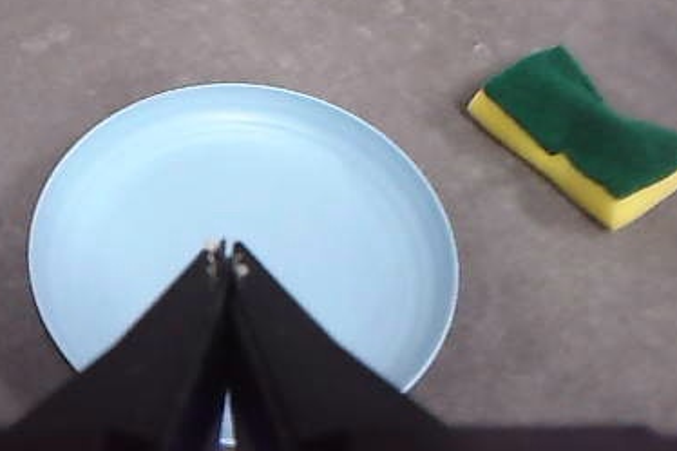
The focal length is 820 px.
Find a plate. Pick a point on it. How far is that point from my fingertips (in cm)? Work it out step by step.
Where the fingertips would meet: pixel (225, 270), depth ≈ 13.3 cm
Plate: pixel (274, 171), depth ≈ 44.4 cm
Ahead = object depth - fingertip depth = 44.4 - 13.3 = 31.1 cm
Right of the fingertips ≈ 2.6 cm
Down from the fingertips ≈ 0.9 cm
Straight-line distance = √(ahead² + right² + down²) = √(31.1² + 2.6² + 0.9²) = 31.2 cm
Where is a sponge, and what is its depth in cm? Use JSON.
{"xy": [616, 165], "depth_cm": 42.8}
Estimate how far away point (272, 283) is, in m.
0.115
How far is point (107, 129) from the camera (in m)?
0.431
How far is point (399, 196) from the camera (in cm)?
42.9
